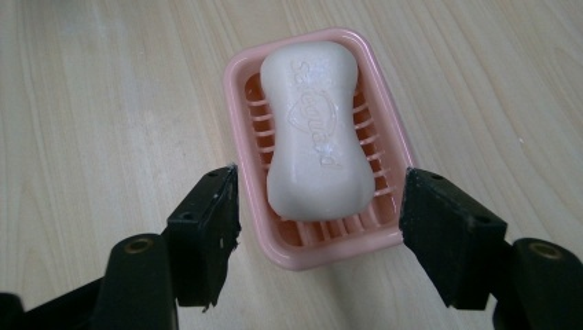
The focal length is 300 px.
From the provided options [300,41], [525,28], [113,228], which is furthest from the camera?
[525,28]

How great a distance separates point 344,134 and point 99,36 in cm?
19.7

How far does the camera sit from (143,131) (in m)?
0.194

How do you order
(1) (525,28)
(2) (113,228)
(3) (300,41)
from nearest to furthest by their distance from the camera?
(3) (300,41)
(2) (113,228)
(1) (525,28)

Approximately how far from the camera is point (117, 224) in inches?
7.03

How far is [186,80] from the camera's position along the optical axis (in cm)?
20.1

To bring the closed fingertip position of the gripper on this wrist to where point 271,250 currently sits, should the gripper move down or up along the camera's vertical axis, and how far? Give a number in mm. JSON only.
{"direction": "down", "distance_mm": 34}

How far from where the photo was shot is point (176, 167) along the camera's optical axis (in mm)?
186

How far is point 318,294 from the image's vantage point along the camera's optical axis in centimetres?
16.4

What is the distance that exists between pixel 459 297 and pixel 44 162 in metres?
0.235

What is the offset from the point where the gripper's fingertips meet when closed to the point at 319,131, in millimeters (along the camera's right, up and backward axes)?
(4, 22, -25)

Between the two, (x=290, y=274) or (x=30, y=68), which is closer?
(x=290, y=274)

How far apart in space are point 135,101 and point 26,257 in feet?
0.373

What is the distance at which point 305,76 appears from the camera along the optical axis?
145mm

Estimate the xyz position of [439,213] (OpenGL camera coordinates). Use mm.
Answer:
(39, -13, -78)

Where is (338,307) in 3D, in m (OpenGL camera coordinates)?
(0.026, -0.078, -0.162)

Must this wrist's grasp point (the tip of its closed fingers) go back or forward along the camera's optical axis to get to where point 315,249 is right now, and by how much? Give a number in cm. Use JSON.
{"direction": "forward", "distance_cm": 2.9}

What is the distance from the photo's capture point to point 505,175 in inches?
6.94

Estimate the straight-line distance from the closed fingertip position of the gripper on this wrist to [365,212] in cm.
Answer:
6.0

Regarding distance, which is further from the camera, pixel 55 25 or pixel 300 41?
pixel 55 25

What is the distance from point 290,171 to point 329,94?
1.62 inches

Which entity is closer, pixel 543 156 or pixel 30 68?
pixel 543 156

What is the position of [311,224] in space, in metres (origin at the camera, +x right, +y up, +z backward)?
(0.011, -0.031, -0.155)

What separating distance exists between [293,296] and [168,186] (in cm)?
9.9

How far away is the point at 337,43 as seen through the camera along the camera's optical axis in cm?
16.9

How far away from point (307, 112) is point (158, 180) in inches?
4.15

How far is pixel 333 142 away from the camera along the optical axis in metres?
0.135
